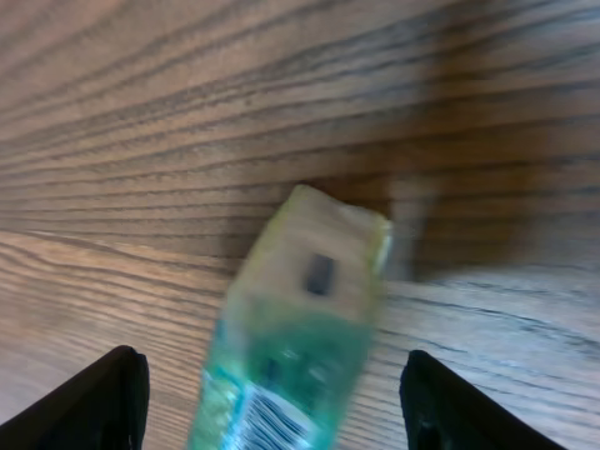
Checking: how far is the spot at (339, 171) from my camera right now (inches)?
Roughly 4.3 in.
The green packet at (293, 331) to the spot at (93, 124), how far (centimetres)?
Close to 9.9 cm.
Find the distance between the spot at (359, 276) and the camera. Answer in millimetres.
That's 103 mm.
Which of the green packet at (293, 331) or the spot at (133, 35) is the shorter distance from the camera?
Closer: the green packet at (293, 331)
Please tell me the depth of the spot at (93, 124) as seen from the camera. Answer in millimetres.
I'd estimate 133 mm.
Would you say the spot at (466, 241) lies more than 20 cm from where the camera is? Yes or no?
no
